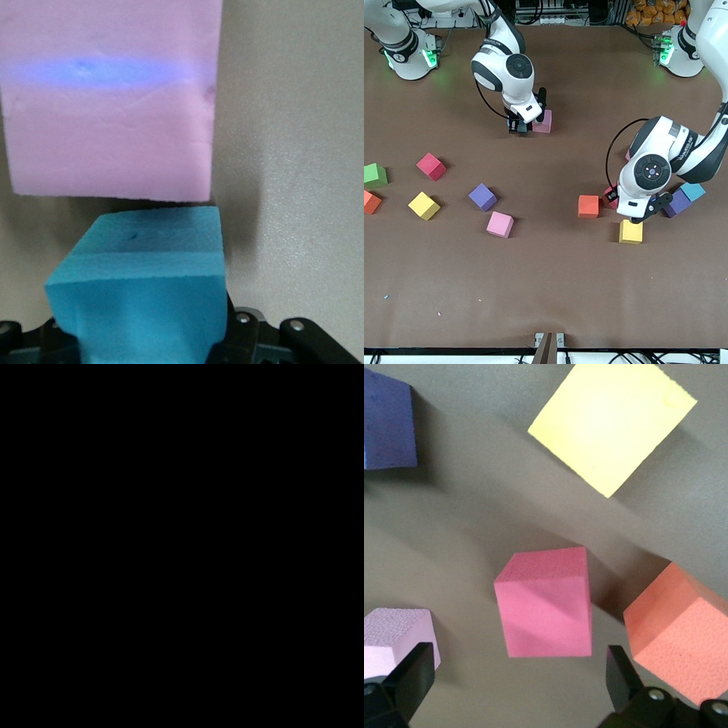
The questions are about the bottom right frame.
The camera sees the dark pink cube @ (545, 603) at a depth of 0.191 m.
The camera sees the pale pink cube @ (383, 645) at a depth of 0.229 m.
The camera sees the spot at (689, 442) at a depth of 0.204 m.
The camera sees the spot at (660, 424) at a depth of 0.150 m.
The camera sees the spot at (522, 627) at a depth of 0.199 m.
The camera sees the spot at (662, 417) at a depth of 0.149 m.
